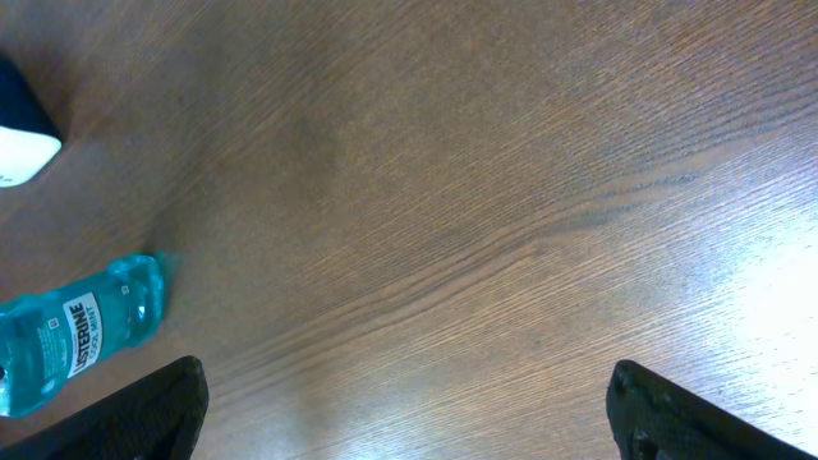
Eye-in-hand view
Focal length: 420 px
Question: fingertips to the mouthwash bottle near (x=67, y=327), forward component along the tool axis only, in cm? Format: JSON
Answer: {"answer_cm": 14.9}

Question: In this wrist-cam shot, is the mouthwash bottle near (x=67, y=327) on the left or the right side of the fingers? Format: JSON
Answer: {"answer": "left"}

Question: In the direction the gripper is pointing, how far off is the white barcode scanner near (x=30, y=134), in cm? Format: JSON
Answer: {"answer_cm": 26.9}

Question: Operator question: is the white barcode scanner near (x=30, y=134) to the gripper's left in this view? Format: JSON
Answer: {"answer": true}

